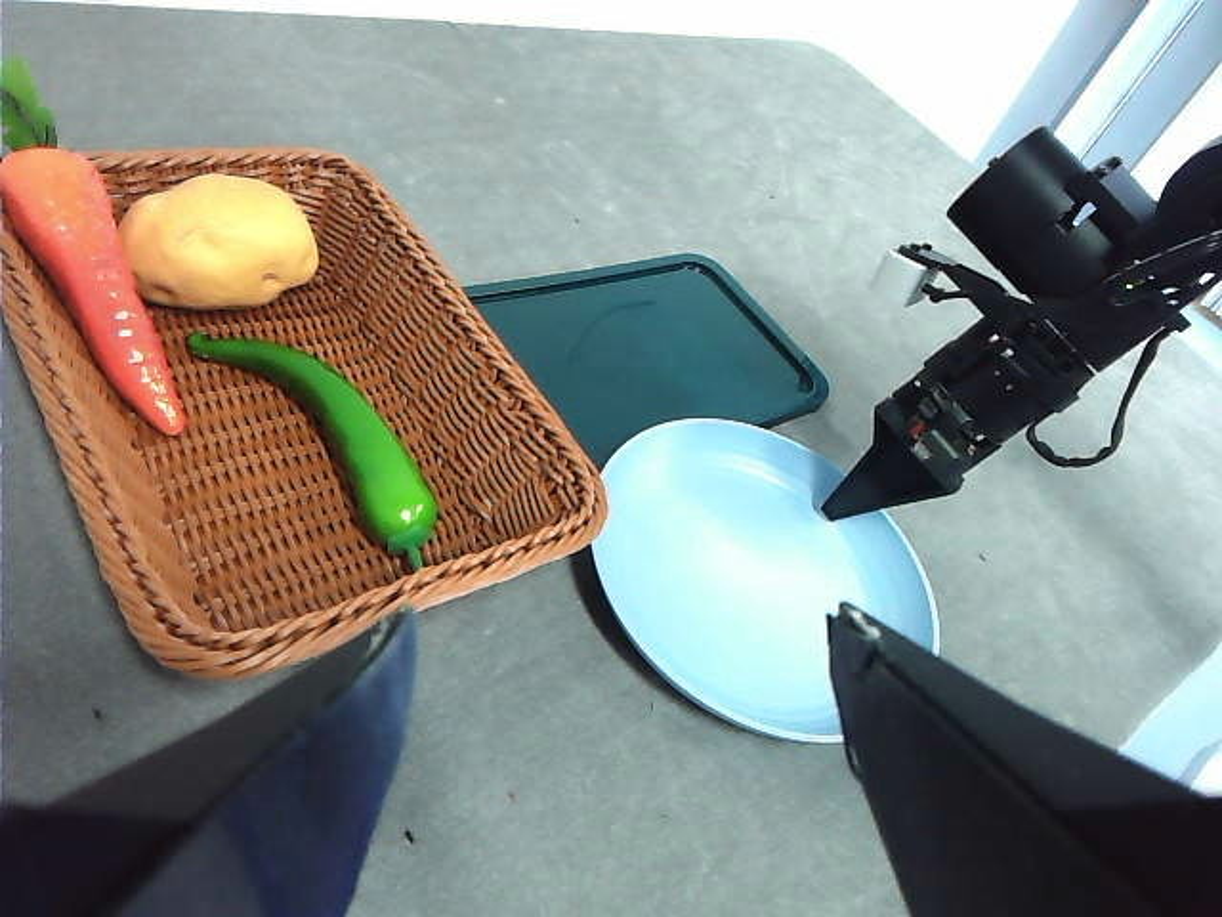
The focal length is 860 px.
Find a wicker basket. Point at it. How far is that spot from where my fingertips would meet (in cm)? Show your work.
Where the fingertips would meet: pixel (624, 635), depth ≈ 13.3 cm
Wicker basket: pixel (501, 409), depth ≈ 42.6 cm
Forward = object depth − fingertip depth = 42.6 − 13.3 = 29.3 cm
Right of the fingertips ≈ -6.1 cm
Down from the fingertips ≈ -5.2 cm
Total distance = √(forward² + right² + down²) = √(29.3² + (-6.1)² + (-5.2)²) = 30.4 cm
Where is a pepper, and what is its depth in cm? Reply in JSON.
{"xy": [335, 436], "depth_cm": 39.7}
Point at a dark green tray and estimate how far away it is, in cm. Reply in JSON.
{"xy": [659, 344], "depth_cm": 57.7}
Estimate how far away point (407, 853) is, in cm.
32.4
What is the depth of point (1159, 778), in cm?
8.2
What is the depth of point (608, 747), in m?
0.380
